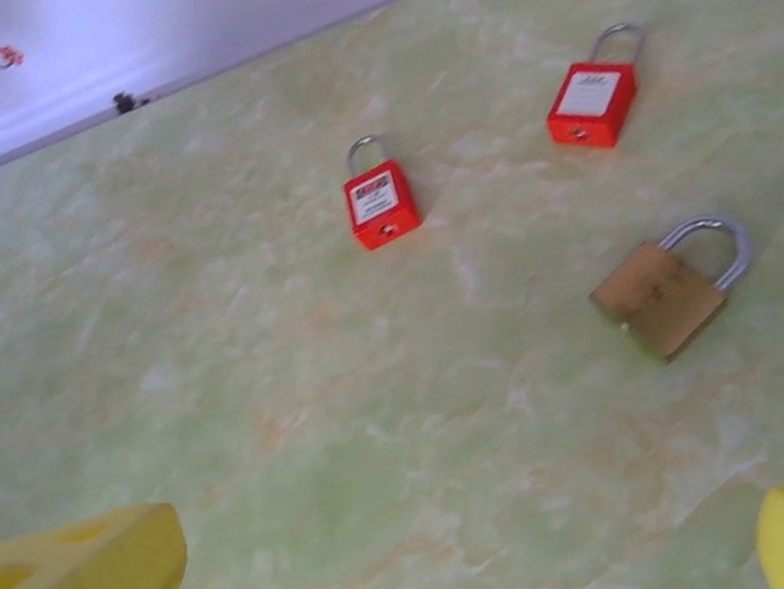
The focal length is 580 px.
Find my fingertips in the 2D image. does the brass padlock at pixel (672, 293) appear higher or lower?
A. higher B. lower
A.
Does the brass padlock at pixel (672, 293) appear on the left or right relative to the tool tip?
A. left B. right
B.
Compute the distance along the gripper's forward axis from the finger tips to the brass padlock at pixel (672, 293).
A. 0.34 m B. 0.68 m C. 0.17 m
C.
